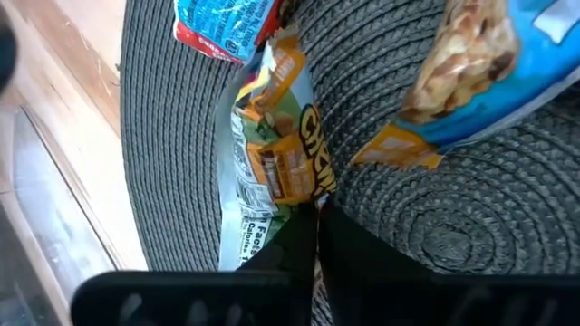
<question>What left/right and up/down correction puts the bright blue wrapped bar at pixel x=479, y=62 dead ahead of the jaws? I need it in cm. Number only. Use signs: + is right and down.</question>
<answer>[2.1, -5.5]</answer>
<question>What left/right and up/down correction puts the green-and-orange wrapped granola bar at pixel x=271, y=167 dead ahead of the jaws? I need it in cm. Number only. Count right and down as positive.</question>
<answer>[-1.6, -2.5]</answer>
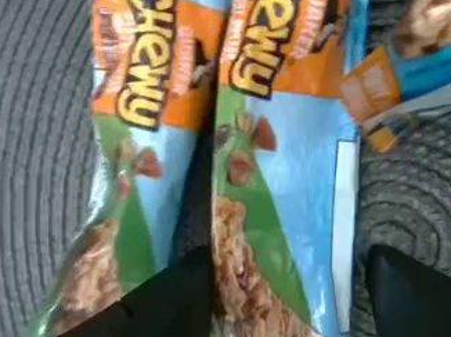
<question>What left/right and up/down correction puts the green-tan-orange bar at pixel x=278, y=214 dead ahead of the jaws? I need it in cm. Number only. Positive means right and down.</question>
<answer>[-0.5, -1.8]</answer>
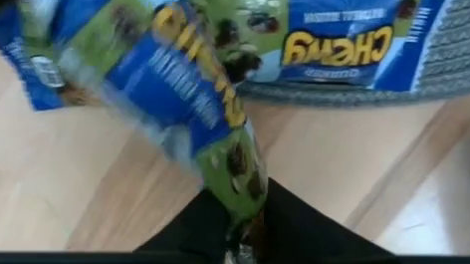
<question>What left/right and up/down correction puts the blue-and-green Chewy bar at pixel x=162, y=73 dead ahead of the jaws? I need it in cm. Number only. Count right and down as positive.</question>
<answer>[-2.2, -4.4]</answer>
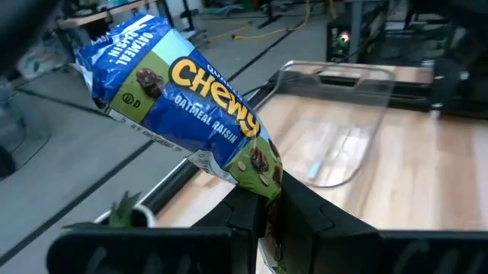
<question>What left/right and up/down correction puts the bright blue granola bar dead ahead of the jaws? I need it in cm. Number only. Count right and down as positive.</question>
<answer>[-2.6, -4.2]</answer>
